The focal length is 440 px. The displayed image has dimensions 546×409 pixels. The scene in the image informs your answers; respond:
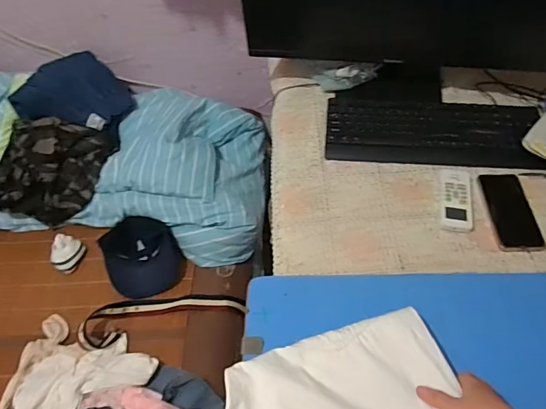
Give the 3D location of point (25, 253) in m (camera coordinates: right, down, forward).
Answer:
(-0.640, 0.127, 1.181)

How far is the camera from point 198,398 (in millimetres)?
931

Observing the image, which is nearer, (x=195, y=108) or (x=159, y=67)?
(x=195, y=108)

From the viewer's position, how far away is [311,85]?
1014 mm

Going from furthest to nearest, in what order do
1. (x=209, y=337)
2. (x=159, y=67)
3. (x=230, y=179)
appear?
(x=159, y=67)
(x=230, y=179)
(x=209, y=337)

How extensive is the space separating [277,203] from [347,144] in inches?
7.40

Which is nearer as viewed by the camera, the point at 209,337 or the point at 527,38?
the point at 527,38

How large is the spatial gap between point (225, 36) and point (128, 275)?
2.390 ft

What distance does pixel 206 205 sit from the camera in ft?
3.63

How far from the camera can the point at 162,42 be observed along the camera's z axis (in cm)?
130.9

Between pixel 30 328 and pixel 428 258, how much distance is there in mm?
902

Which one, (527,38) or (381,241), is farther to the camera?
(527,38)

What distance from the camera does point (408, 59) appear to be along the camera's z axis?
1.00 metres

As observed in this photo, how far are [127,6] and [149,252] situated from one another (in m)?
0.69

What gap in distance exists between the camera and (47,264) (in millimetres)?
1152

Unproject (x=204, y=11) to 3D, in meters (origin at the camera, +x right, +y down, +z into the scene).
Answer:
(-0.187, -0.533, 1.217)

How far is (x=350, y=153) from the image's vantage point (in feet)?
2.86

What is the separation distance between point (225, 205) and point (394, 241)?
1.590ft

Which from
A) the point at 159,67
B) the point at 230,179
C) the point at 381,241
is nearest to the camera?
the point at 381,241

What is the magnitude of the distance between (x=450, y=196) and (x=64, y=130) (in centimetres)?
98.5

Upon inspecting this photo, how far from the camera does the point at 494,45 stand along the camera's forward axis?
0.91 meters

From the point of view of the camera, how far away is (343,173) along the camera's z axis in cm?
84.9

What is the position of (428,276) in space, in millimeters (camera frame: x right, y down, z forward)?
(259, 119, 721)
